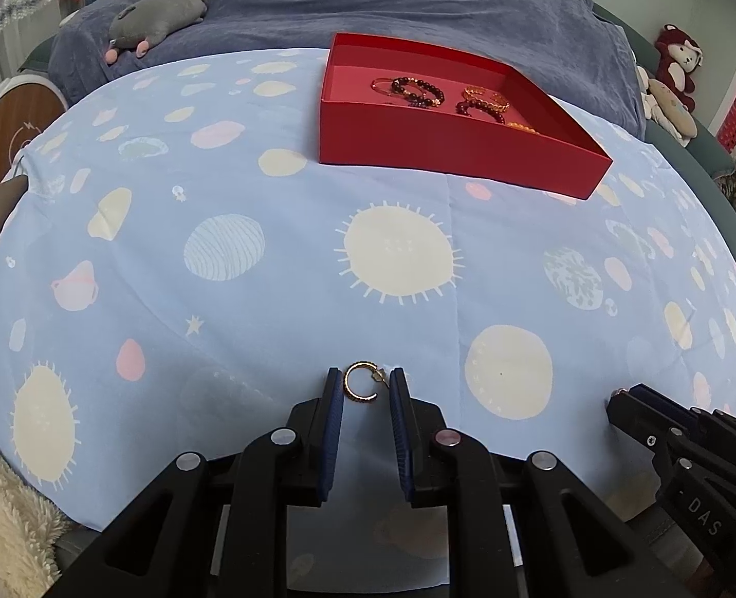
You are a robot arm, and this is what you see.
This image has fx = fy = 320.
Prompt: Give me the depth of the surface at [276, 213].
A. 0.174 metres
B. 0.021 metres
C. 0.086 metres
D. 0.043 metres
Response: A

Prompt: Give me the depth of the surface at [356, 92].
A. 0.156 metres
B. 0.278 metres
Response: B

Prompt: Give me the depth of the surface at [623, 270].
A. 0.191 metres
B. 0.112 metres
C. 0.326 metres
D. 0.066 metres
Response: A

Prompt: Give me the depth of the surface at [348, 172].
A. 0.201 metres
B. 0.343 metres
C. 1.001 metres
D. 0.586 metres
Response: A

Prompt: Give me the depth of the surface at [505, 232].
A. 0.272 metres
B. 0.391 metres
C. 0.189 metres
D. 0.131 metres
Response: C

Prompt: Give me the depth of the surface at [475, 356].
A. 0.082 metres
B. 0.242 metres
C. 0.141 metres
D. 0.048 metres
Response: C

